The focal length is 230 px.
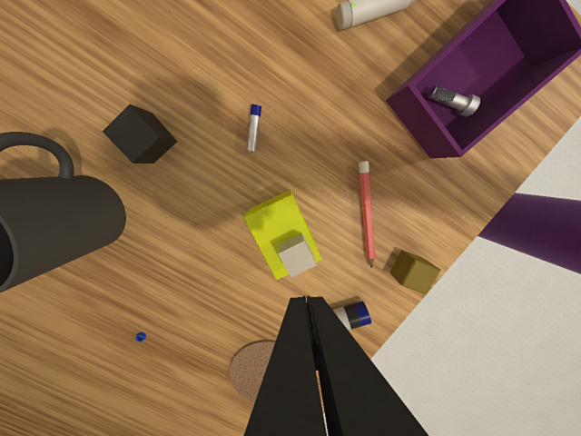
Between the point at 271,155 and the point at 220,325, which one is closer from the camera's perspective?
the point at 271,155

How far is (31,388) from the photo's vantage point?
30.4 centimetres

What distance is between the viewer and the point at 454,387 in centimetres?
114.0

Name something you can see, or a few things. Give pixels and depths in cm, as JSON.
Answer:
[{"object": "battery", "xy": [253, 128], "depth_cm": 22.8}, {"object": "block", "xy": [414, 272], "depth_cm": 24.2}, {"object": "pencil", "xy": [367, 211], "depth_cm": 24.9}, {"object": "cube", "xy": [296, 255], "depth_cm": 19.5}, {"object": "box", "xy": [278, 229], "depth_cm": 21.5}, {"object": "bolt", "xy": [455, 100], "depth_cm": 21.9}]

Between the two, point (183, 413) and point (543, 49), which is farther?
point (183, 413)

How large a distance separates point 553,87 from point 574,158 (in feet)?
3.546

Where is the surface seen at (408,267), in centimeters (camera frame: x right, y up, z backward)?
(12.5, -5.3, -24.6)

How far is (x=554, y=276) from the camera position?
3.332 feet

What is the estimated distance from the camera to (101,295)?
10.88 inches

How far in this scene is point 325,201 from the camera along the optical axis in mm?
256

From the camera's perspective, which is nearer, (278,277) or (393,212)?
(278,277)

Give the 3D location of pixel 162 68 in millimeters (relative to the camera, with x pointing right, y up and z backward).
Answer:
(-124, 145, -224)

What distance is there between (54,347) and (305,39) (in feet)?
1.510

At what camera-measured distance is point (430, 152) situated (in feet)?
0.779

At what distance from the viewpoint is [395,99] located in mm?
219

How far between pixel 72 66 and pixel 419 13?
13.20 inches

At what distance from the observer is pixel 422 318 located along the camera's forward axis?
105.1 cm

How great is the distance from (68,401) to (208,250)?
29.4 centimetres
